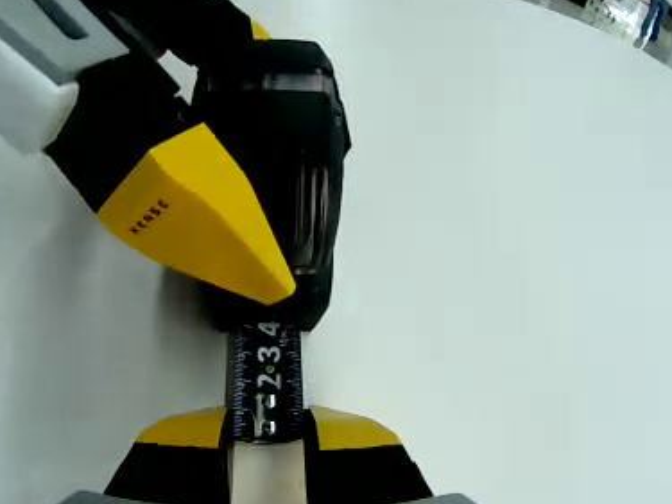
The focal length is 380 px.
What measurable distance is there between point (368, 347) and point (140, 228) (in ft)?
0.331

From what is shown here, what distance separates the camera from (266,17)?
286 mm

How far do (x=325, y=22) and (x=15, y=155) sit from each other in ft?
0.882

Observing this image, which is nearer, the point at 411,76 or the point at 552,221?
the point at 552,221

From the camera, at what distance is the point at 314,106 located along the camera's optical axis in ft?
0.322

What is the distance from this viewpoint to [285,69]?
0.101 meters

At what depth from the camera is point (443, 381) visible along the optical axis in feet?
0.473

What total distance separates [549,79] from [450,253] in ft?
0.841

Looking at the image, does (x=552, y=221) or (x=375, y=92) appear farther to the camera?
(x=375, y=92)

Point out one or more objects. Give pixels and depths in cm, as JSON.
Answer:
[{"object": "blade", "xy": [267, 373], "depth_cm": 11.9}]

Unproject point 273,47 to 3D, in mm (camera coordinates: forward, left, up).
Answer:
(105, 17, 64)

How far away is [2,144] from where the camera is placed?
0.175 metres

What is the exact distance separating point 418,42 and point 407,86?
82 mm

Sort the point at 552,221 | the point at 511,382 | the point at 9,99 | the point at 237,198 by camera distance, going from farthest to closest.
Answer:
the point at 552,221 > the point at 511,382 > the point at 237,198 > the point at 9,99

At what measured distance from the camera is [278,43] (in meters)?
0.107

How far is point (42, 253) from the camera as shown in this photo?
0.143 m

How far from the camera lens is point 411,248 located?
17.5cm

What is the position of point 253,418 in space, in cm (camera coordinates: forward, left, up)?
(11.1, 2.4, -5.3)
